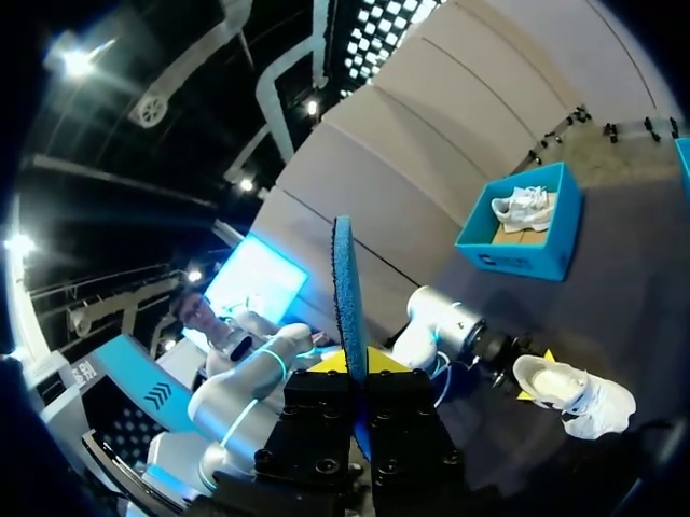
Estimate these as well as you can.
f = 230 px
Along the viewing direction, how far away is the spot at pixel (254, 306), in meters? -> Maybe 1.642 meters.
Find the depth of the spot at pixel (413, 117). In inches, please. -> About 72.7 inches from the camera.
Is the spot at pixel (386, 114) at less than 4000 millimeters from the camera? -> yes
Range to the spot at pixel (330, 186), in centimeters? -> Close to 178.1 centimeters.
